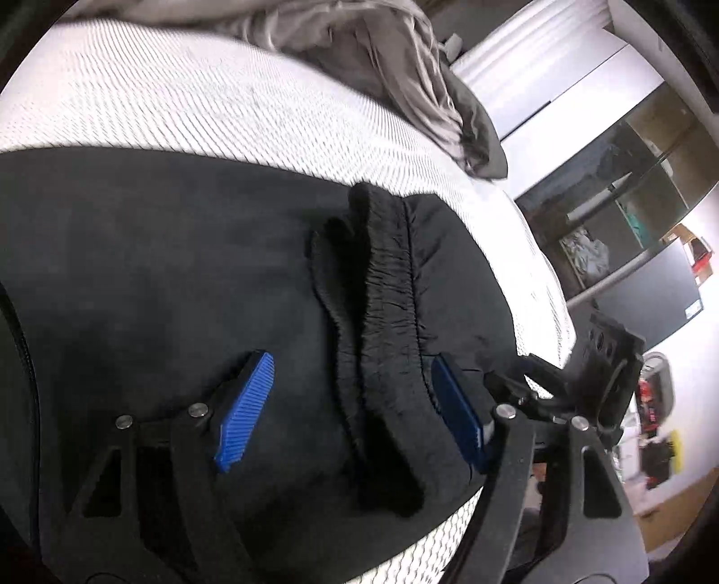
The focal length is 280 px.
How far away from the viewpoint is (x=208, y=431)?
6.4 cm

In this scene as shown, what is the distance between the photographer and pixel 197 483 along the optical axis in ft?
0.15

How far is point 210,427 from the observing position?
0.07 metres

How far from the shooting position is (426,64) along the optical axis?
1.486 feet

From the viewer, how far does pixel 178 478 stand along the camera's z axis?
0.04 meters

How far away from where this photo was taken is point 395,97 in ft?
1.84

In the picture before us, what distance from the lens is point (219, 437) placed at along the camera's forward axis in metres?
0.06

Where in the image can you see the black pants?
(157, 270)

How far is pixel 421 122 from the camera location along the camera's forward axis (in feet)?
2.02
